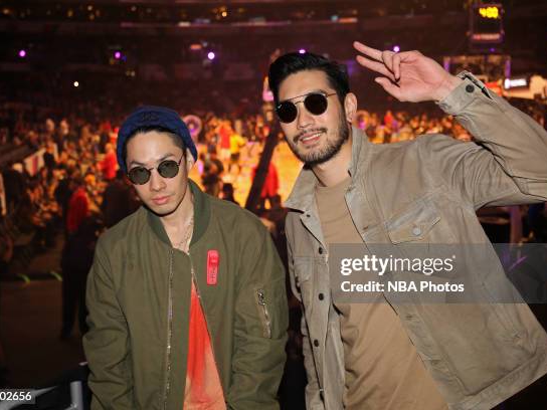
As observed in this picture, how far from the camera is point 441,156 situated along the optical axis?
93.5 inches

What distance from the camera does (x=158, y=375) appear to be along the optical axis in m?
2.42

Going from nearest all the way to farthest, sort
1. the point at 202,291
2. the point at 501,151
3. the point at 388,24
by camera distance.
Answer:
the point at 501,151, the point at 202,291, the point at 388,24

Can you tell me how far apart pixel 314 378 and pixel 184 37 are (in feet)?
124

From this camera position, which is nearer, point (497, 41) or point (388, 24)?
point (497, 41)

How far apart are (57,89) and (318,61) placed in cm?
2904

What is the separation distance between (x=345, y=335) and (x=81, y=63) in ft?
111

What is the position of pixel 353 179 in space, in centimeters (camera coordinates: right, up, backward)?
(39, 13, -254)

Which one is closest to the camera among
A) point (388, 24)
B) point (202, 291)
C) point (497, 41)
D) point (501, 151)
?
point (501, 151)

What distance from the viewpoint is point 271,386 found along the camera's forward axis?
2393 millimetres

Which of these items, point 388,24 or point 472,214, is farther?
point 388,24

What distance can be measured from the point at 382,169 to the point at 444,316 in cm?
75

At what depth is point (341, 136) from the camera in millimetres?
2602

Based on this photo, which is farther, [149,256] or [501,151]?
[149,256]

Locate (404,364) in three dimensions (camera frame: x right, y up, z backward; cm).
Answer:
(60, -72, -235)

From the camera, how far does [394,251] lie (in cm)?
241

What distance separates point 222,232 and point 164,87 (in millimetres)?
35911

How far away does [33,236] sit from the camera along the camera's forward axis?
13008 mm

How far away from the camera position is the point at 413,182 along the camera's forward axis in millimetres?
2420

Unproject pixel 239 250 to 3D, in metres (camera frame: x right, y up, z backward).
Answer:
(-0.16, -0.22, -2.49)

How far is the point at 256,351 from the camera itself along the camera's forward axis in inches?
93.3

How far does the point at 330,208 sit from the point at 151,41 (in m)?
37.9

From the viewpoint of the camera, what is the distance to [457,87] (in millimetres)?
2107
